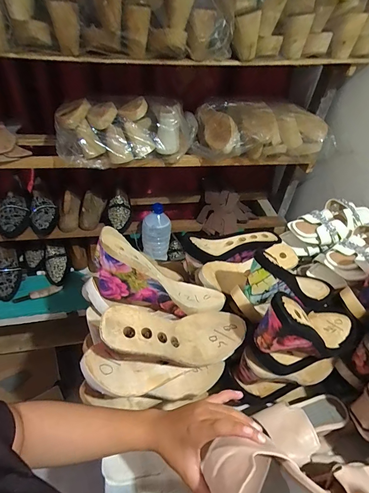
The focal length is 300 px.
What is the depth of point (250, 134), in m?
0.784
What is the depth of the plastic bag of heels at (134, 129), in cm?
76.5
